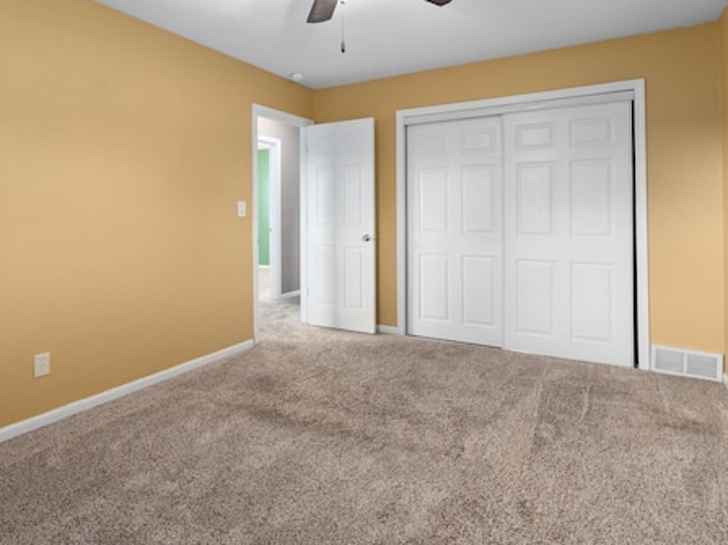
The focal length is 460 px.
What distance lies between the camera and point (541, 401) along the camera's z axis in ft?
9.69

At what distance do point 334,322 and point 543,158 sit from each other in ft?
8.36

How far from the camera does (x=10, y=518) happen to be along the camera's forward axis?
1799 mm

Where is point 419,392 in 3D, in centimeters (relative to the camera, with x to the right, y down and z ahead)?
(36, 79, 310)

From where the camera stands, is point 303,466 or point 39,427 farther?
point 39,427

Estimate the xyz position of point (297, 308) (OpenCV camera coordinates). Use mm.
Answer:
(-872, 451, 5928)

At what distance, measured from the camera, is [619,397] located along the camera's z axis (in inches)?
118

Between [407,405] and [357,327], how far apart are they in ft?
6.18

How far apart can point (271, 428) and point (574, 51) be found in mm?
3562

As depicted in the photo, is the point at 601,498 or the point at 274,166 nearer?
the point at 601,498

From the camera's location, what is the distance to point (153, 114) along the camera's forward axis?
3.14 meters

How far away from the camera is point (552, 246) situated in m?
3.80

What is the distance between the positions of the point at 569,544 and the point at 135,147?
3.20 meters

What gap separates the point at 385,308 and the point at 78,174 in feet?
9.57

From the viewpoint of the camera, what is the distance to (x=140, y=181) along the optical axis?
10.1ft

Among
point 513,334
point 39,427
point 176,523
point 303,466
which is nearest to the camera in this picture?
point 176,523

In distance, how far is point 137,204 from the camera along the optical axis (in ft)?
10.1

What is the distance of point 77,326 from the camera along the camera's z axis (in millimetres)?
2769

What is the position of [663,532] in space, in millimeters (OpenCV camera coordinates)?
(1086, 943, 1740)

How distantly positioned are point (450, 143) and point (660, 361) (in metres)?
2.43

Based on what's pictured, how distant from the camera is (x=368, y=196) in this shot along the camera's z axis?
4544mm

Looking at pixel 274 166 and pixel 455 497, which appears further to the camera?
pixel 274 166

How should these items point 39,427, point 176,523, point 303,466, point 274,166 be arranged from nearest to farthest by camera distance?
point 176,523
point 303,466
point 39,427
point 274,166
